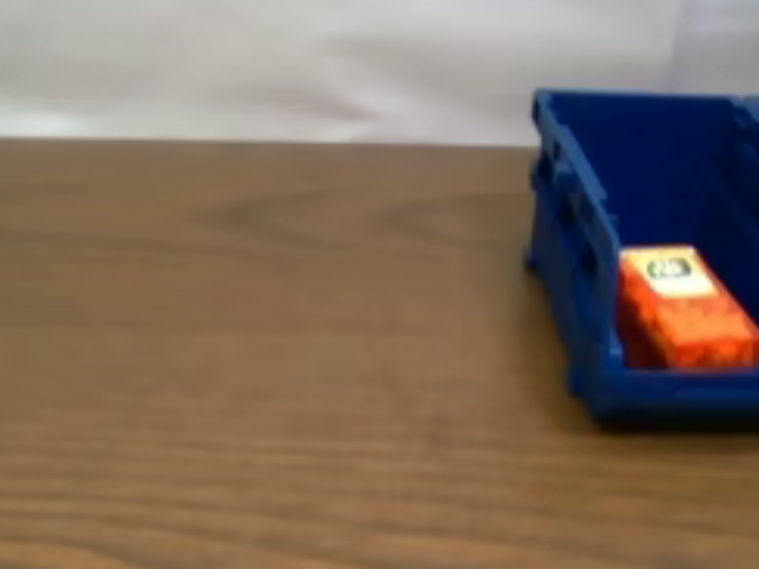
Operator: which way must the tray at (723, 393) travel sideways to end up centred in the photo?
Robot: left
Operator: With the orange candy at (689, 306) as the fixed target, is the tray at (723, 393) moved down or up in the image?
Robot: up
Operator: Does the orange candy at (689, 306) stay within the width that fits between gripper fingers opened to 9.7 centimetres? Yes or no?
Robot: yes
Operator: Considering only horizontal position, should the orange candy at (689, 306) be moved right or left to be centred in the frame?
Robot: left
